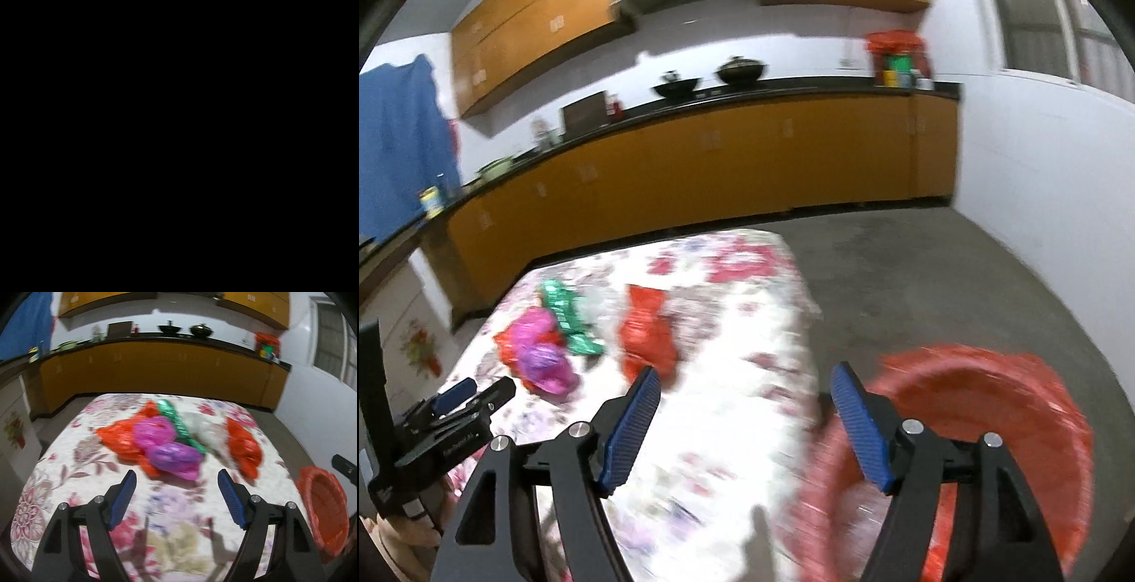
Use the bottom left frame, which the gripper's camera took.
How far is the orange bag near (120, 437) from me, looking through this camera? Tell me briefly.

Estimated at 21.2 centimetres.

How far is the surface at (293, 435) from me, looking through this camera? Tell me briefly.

Estimated at 134.8 centimetres.

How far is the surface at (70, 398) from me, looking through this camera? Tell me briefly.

Estimated at 145.0 centimetres.

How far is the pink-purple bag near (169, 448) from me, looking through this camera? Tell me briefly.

Estimated at 18.7 centimetres.

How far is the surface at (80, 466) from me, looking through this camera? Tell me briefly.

Estimated at 19.6 centimetres.

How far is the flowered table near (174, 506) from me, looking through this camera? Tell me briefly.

Estimated at 16.9 centimetres.

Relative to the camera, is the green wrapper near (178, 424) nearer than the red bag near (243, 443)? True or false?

False.

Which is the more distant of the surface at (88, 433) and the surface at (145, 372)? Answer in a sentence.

The surface at (145, 372) is further away.

